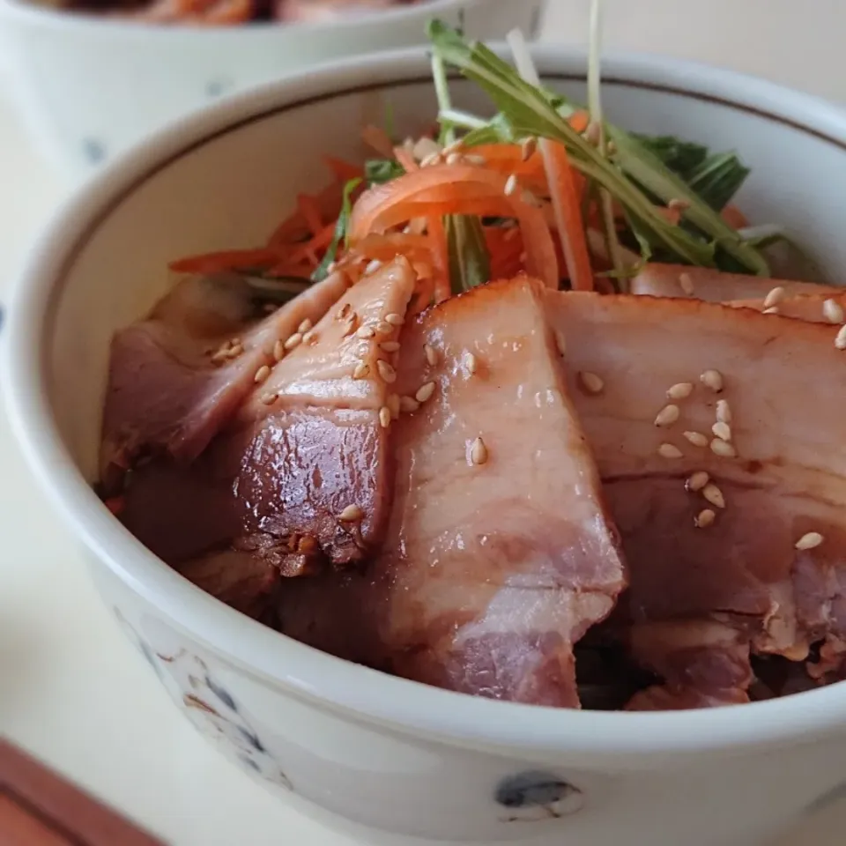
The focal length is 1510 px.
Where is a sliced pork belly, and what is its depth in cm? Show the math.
Location: (491, 508)
Edges: (484, 289), (501, 698)
Size in the image = sqrt((501 - 484)^2 + (698 - 289)^2) = 409 px
Physical size ≈ 5.3 cm
Distance = focal length * physical size / size in the image = 1510 * 5.3 / 409 = 19.6 cm
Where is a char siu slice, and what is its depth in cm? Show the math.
Location: (186, 370)
Edges: (101, 451), (339, 275)
Size in the image = sqrt((339 - 101)^2 + (451 - 275)^2) = 296 px
Physical size ≈ 4.5 cm
Distance = focal length * physical size / size in the image = 1510 * 4.5 / 296 = 23.0 cm
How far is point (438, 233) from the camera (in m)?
0.228
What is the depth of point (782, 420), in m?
0.208
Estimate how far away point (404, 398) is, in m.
0.209
